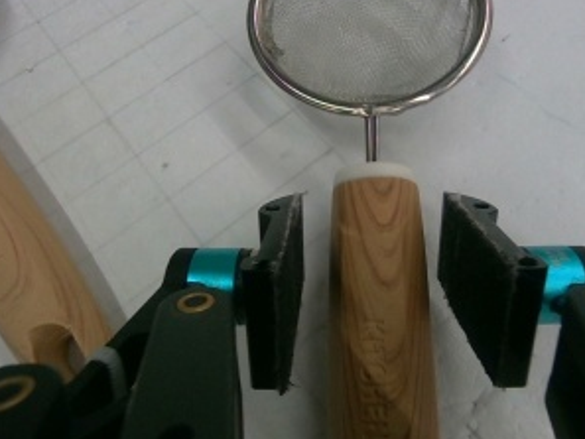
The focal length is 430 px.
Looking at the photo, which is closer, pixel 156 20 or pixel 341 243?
pixel 341 243

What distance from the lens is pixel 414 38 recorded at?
0.108 metres

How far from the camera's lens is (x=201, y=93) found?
0.144 meters

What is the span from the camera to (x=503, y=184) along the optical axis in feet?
0.383

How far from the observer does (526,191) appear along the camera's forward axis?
115 mm

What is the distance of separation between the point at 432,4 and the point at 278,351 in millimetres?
95

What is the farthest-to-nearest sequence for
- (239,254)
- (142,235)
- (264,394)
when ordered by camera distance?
(142,235) → (264,394) → (239,254)

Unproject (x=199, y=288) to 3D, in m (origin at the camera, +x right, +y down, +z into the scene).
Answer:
(-0.015, 0.011, 0.072)

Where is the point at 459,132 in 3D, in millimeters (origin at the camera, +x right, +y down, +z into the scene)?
(51, -26, 125)

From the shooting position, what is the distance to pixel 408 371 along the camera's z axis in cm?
8.4

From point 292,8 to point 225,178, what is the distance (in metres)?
0.051

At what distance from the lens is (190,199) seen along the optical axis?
0.130m

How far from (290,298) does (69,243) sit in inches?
3.23

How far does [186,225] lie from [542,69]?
12.1cm

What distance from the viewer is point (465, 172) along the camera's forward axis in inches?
4.73

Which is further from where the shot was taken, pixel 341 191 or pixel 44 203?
pixel 44 203

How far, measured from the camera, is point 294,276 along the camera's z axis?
3.24 inches
